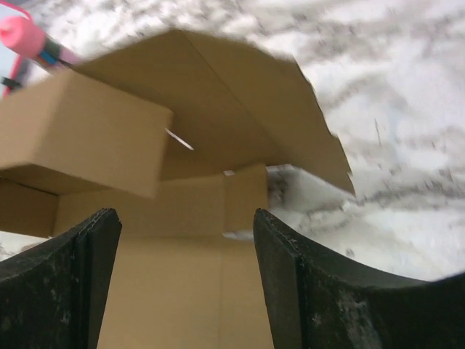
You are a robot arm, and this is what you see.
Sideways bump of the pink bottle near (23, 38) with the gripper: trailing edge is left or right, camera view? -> Right.
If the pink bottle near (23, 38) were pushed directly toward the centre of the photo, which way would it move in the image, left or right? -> Right.
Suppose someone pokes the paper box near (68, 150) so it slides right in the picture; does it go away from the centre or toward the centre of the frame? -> Toward the centre.
